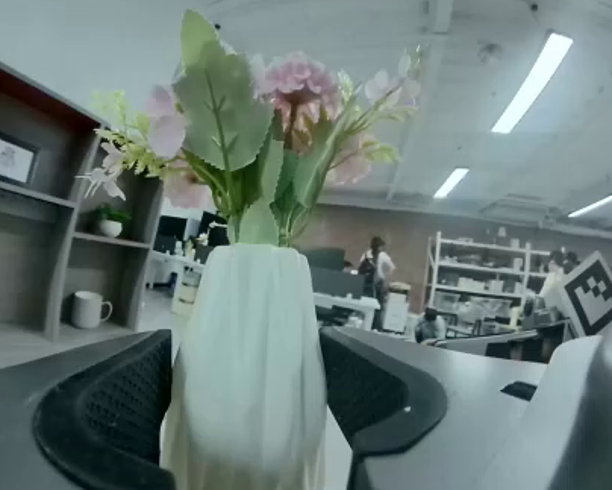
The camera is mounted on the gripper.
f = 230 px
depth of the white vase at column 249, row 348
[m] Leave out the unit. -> 0.072
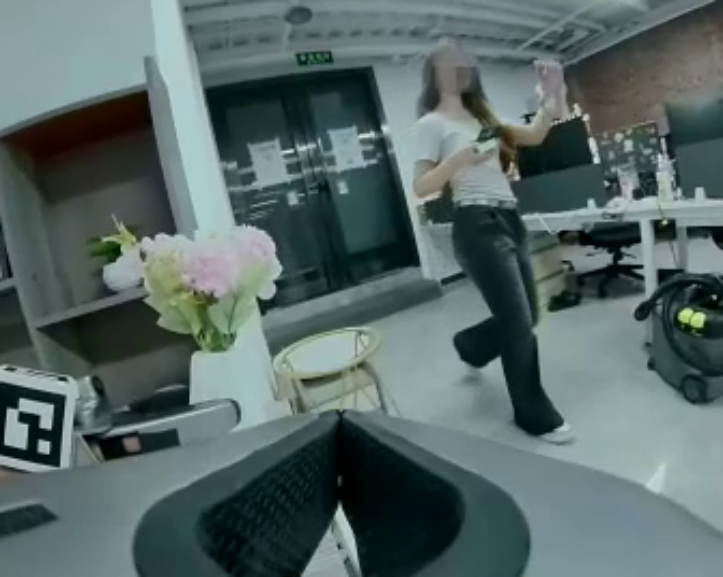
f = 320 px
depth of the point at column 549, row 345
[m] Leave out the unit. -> 1.845
